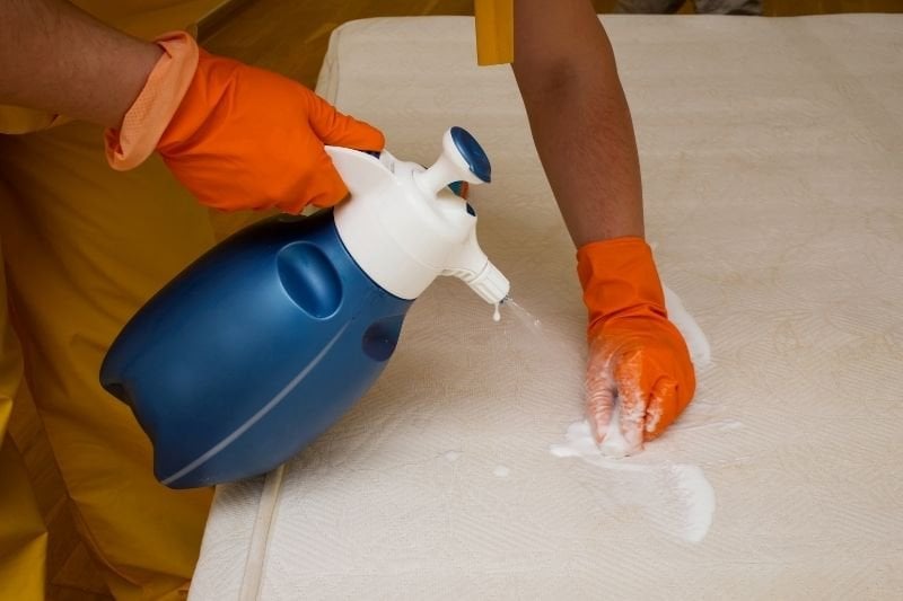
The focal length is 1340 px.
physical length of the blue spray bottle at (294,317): 28.7 centimeters
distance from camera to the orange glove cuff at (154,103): 89.0 centimeters
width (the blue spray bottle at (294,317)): 13.5 centimeters
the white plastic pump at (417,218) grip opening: 11.1 centimeters
